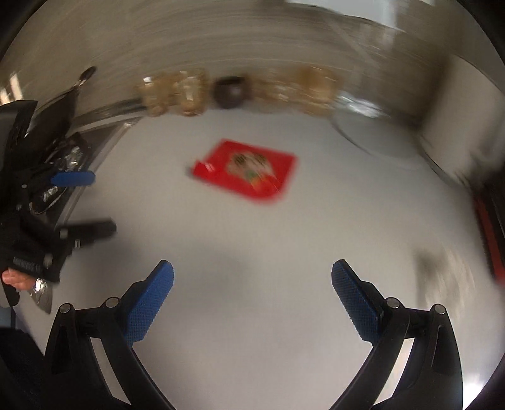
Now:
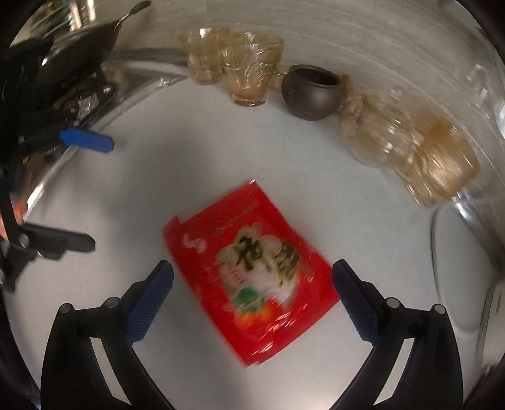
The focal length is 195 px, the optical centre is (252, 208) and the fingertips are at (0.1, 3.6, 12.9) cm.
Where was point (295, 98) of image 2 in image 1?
[223, 98]
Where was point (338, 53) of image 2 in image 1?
[236, 63]
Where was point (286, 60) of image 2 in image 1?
[209, 79]
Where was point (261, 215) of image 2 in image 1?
[228, 161]
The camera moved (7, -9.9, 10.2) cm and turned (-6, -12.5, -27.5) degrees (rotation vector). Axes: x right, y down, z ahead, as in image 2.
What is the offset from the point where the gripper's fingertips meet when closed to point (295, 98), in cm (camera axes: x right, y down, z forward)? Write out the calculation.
Same point in image 1: (223, 98)
Lens distortion: large, but it mostly cancels out here
Without the rotation = (223, 98) rotated by (6, 12.5, 27.5) degrees = (328, 77)
Parallax in x = 328 − 295 = 33 px
Pixels from centre = 328 − 252 = 76 px
Depth = (focal length × move right − pixels from centre × move ahead) / parallax = (195 × 7 − 76 × 10.2) / 33 = (1365 − 775.2) / 33 = 589.8 / 33 = 17.9 cm
Right of the camera ≈ 4.6 cm
Down from the camera ≈ -11.6 cm
From the fingertips = (right, down, depth) − fingertips = (4.6, -11.6, 17.9) − (0.1, 3.6, 12.9) = (4.5, -15.2, 5.0) cm
Between the fingers? no
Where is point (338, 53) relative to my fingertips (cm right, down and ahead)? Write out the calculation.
Same point in image 1: (236, 63)
Lens distortion: too large to triangulate
Depth by eye ≈ 15.9 cm
Right of the camera ≈ 10.2 cm
Down from the camera ≈ -18.4 cm
From the fingertips = (right, down, depth) − fingertips = (10.2, -18.4, 15.9) − (0.1, 3.6, 12.9) = (10.1, -22.0, 3.0) cm
Between the fingers? no
